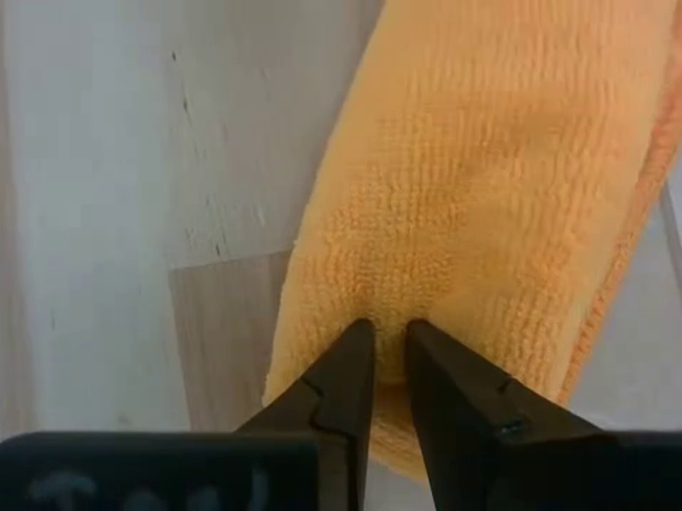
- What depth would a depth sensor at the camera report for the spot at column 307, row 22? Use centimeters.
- The spot at column 307, row 22 is at a depth of 10.9 centimeters.
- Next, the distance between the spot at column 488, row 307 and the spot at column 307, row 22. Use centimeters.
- The direct distance between the spot at column 488, row 307 and the spot at column 307, row 22 works out to 7.8 centimeters.
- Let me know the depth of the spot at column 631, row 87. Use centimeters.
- The estimated depth of the spot at column 631, row 87 from the camera is 10.1 centimeters.
